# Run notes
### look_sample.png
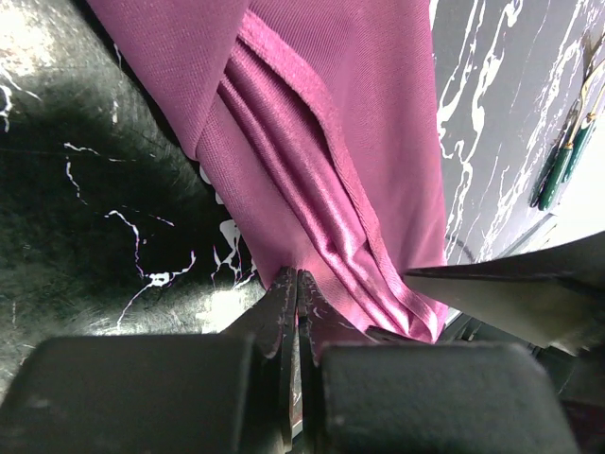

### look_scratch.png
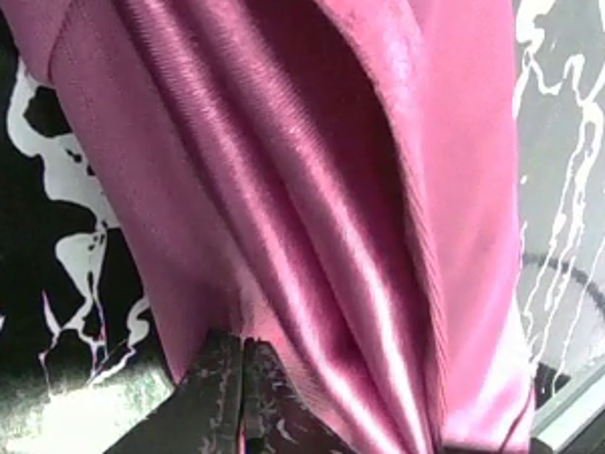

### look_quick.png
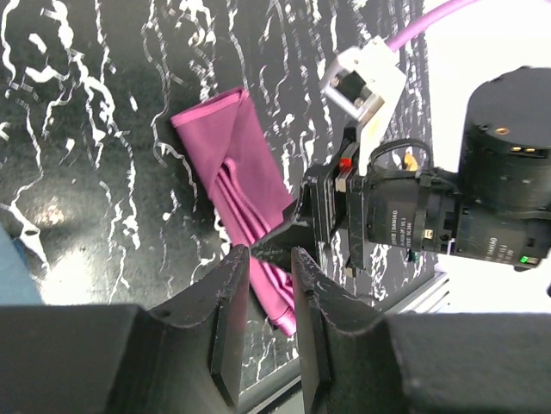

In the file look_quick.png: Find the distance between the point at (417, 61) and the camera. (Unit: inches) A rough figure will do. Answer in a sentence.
The depth of the point at (417, 61) is 26 in.

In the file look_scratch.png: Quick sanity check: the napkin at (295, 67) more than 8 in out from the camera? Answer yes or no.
no

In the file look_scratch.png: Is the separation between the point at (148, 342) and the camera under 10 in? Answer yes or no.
yes

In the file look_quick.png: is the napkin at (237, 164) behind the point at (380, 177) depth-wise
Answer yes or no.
yes

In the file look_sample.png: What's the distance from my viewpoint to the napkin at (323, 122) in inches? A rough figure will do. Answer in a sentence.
Measured from the camera, the napkin at (323, 122) is 5 in away.

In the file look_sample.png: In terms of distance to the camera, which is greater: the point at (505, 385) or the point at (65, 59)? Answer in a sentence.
Of the two, the point at (505, 385) and the point at (65, 59), the farther is the point at (65, 59).

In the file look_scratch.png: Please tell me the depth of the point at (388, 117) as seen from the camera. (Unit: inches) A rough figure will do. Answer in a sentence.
The point at (388, 117) appears at a camera distance of 5 in.

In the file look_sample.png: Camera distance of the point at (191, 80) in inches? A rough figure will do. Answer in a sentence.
The z-distance from the camera to the point at (191, 80) is 3 in.

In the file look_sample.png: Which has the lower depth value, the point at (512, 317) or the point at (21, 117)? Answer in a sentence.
Looking at the point at (512, 317) and the point at (21, 117), what sits nearer the lens is the point at (21, 117).

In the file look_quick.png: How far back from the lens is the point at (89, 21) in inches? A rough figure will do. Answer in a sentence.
The camera depth at the point at (89, 21) is 10 in.

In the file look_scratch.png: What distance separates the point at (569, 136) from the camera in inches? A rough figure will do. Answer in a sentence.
The distance from the camera to the point at (569, 136) is 10 in.

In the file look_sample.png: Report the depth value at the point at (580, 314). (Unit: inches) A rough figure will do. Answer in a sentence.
The camera depth at the point at (580, 314) is 5 in.

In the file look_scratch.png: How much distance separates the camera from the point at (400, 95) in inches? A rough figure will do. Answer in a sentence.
The depth of the point at (400, 95) is 5 in.

